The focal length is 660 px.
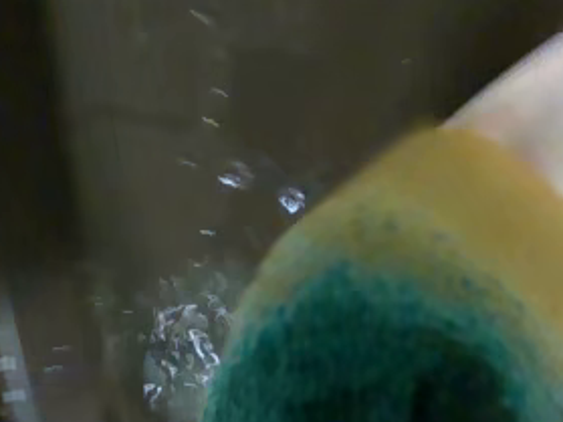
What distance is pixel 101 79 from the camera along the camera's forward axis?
0.344 feet

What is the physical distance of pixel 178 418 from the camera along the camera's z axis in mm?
128

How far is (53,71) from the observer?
4.13 inches

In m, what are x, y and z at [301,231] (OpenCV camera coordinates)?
(0.003, 0.003, 0.107)

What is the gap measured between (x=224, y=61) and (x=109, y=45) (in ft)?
0.058

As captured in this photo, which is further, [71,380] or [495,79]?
[71,380]

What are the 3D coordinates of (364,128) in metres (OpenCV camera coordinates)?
(0.013, -0.012, 0.101)

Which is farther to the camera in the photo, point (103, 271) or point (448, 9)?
point (103, 271)

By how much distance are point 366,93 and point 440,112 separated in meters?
0.011

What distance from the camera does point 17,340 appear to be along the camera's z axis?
0.124 m

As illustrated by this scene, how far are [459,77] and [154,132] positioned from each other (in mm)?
48

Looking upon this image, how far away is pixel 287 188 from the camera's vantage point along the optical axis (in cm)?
10.6

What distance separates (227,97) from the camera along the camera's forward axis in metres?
0.103

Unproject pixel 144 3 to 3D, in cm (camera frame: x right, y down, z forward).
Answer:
(-2.0, -3.0, 10.0)

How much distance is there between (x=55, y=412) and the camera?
0.130 m

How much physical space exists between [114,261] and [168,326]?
15 mm

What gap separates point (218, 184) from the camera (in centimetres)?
10.8

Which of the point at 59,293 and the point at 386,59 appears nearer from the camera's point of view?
the point at 386,59

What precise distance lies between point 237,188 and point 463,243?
0.122ft

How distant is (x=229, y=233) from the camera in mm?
111
